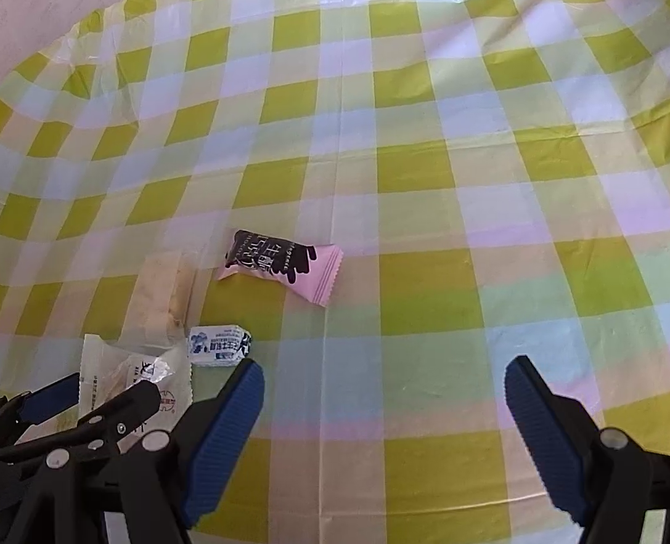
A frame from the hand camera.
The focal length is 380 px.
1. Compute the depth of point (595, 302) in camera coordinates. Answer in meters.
Roughly 0.184m.
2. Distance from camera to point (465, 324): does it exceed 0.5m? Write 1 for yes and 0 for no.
0
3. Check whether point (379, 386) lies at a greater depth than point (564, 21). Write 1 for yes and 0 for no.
0
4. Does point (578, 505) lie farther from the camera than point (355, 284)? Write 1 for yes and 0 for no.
0
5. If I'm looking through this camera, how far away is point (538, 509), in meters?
Roughly 0.131m.
